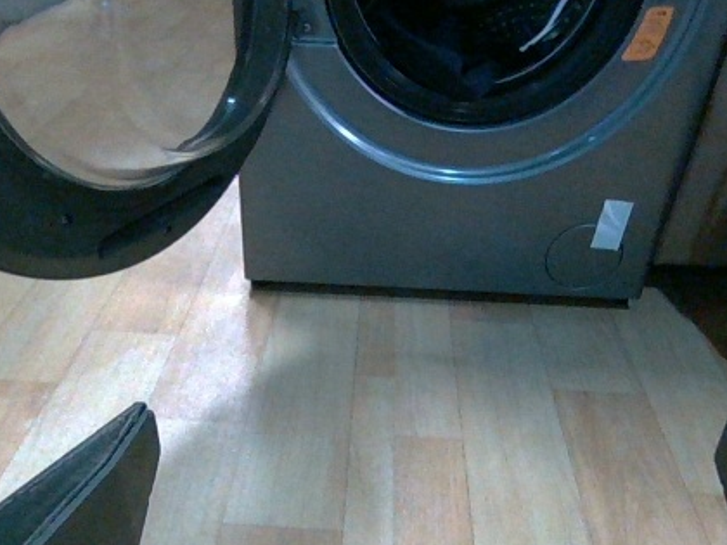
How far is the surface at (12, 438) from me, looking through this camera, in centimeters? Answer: 79.1 cm.
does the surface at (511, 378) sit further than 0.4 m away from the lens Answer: Yes.
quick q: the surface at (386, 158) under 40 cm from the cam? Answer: No.
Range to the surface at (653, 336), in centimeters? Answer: 104.5 cm.
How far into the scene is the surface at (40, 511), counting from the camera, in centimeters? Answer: 7.5 cm.
